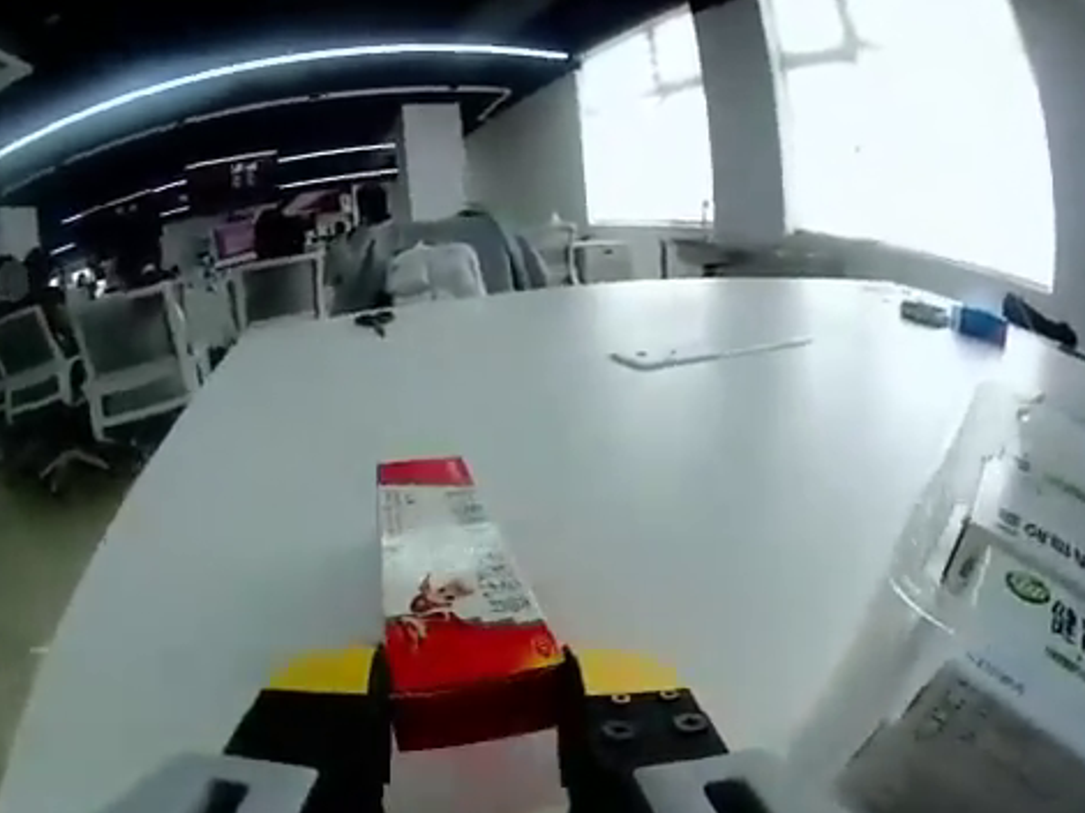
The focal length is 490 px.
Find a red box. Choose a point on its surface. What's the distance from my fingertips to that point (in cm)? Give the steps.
Where the fingertips would meet: pixel (474, 614), depth ~ 12.4 cm
Red box: pixel (474, 654), depth ~ 9.9 cm
Forward = object depth - fingertip depth = 9.9 - 12.4 = -2.5 cm
Right of the fingertips ~ 0.0 cm
Down from the fingertips ~ 0.0 cm
Total distance = sqrt(forward**2 + right**2 + down**2) = sqrt((-2.5)**2 + 0.0**2 + 0.0**2) = 2.5 cm
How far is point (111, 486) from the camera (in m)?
1.913
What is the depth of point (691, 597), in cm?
17.8
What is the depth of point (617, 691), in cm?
8.4
